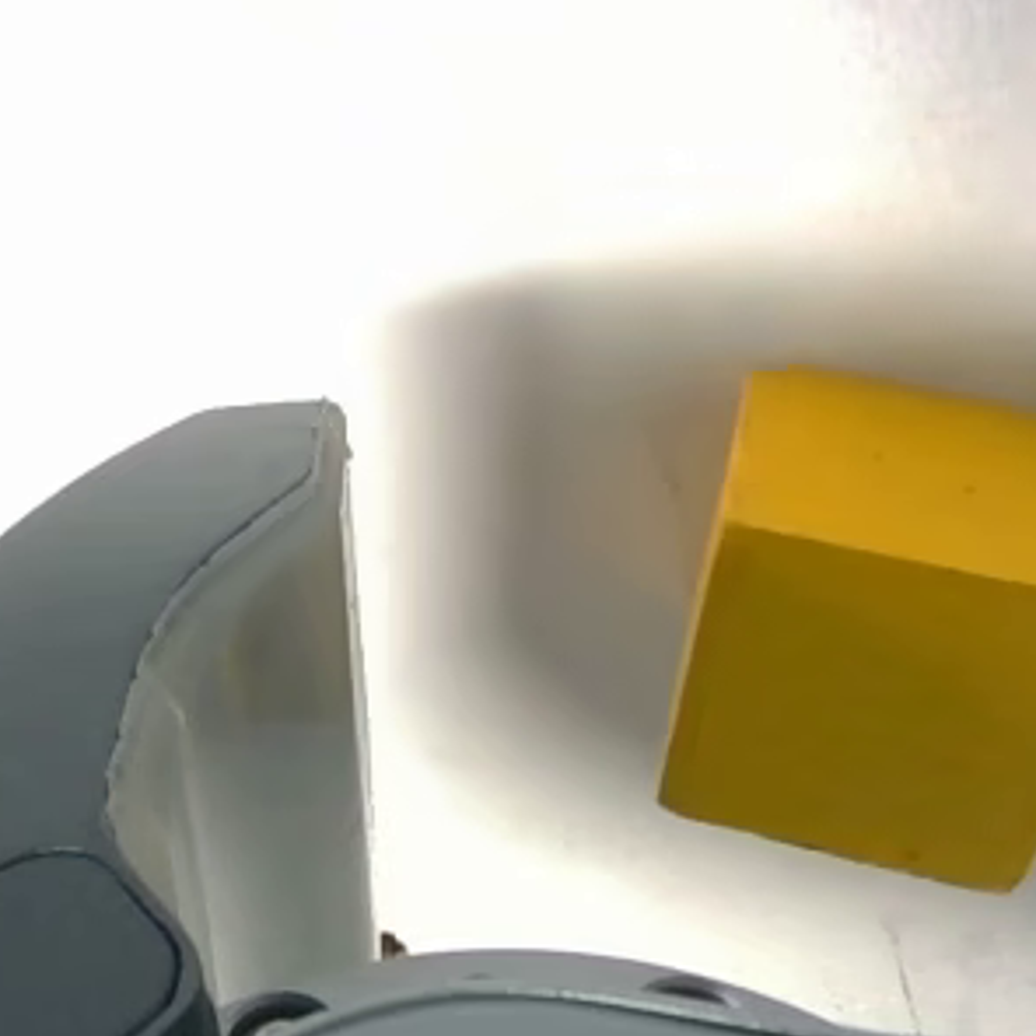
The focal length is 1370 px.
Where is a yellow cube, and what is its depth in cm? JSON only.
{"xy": [925, 593], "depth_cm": 13.4}
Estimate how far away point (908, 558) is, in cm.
13.3
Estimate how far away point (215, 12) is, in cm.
16.7
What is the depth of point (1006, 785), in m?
0.14
